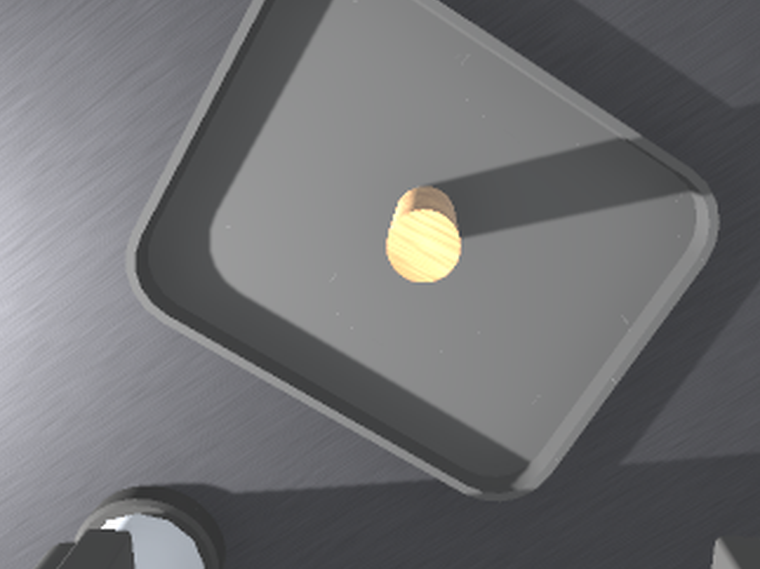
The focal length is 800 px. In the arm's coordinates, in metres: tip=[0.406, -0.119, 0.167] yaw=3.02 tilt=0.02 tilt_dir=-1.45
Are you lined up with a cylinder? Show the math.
Cylinder: at (424, 236)
Spot straight below the gripper: (428, 269)
Offset right in the picture ≈ -0.002 m
Offset up in the picture ≈ 0.015 m
Picture right, in the arm's axes = (cos(yaw), sin(yaw)) = (cos(3.02), sin(3.02)) = (-0.993, 0.121)
Picture up, in the arm's axes = (-sin(yaw), cos(yaw)) = (-0.121, -0.993)
Move = offset right * picture right + offset up * picture up = -0.002 * (-0.993, 0.121) + 0.015 * (-0.121, -0.993) = (0.000, -0.015) m
Target = tip + move = (0.406, -0.119) + (0.000, -0.015) = (0.406, -0.134) m
Length of the move = sqrt(0.000^2 + (-0.015)^2) = 0.015 m
Lined up (within 0.02 m)? 0.015 < 0.02, so yes
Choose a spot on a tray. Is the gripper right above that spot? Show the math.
Tray: at (328, 182)
Spot straight below the gripper: (428, 269)
Offset right in the picture ≈ -0.056 m
Offset up in the picture ≈ 0.028 m
Picture right, in the arm's axes = (cos(yaw), sin(yaw)) = (cos(3.02), sin(3.02)) = (-0.993, 0.121)
Picture up, in the arm's axes = (-sin(yaw), cos(yaw)) = (-0.121, -0.993)
Move = offset right * picture right + offset up * picture up = -0.056 * (-0.993, 0.121) + 0.028 * (-0.121, -0.993) = (0.052, -0.035) m
Target = tip + move = (0.406, -0.119) + (0.052, -0.035) = (0.458, -0.154) m
Length of the move = sqrt(0.052^2 + (-0.035)^2) = 0.063 m
Lined up (within 0.02 m)? 0.063 >= 0.02, so no
